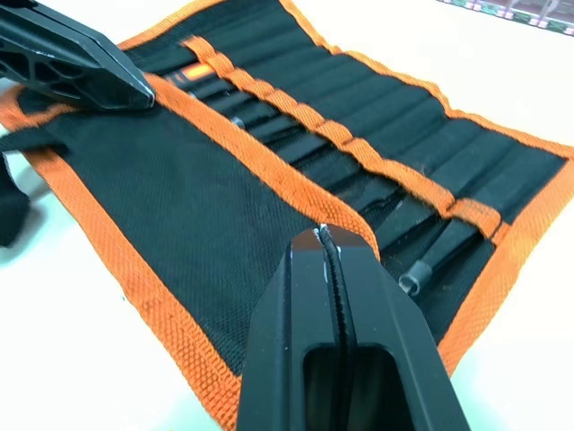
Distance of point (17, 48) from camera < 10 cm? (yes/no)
no

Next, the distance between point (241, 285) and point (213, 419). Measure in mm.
approx. 34 mm

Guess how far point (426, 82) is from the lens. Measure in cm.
approx. 17.0 cm

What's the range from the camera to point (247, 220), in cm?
approx. 11.5 cm

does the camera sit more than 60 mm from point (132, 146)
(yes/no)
yes

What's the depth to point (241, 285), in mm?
approx. 100 mm

